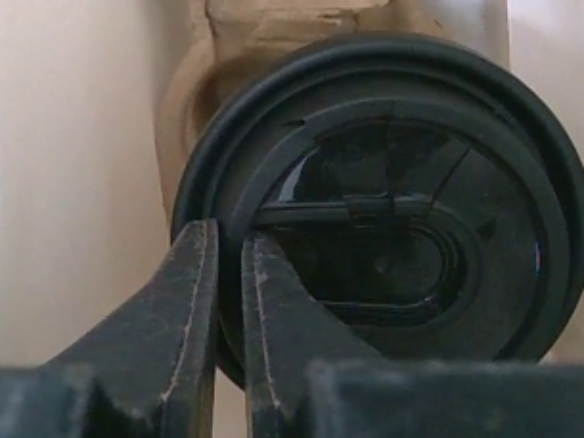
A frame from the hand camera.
Query: How far off is pixel column 556, row 404 from pixel column 297, row 119 (centimetres)?
Result: 10.8
Query: Distance of pixel column 525, row 379 from the lens (centimetres)?
Result: 3.5
Query: How much distance separates the camera from pixel column 468, row 341 (centimetres)?
Result: 15.2
Query: Say the depth of pixel column 297, row 119. (in centimetres)
Result: 13.9
Query: Where along the depth axis is pixel column 556, row 404, counting from the camera (centimetres)?
Result: 3.5
Query: How much distance separates the camera from pixel column 447, row 322 (centimetres)?
Result: 15.0
Query: What's the camera's distance to pixel column 456, row 83 (centimetres)?
Result: 14.3
